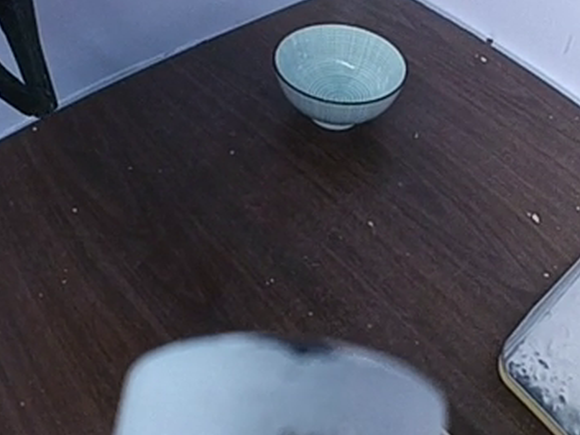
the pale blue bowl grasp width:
10.6 centimeters
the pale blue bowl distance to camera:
49.8 centimeters
